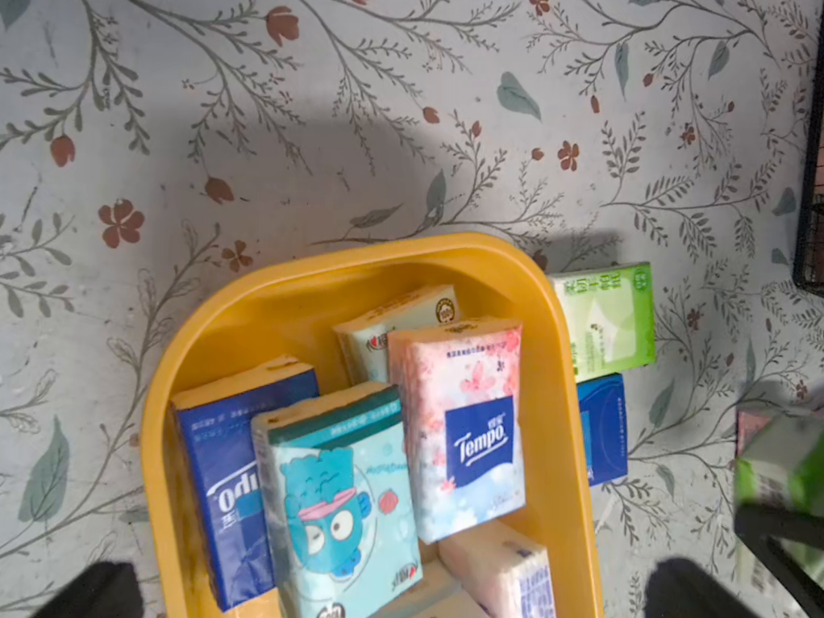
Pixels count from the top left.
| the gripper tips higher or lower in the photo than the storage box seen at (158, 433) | lower |
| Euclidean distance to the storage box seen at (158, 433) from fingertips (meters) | 0.085 |
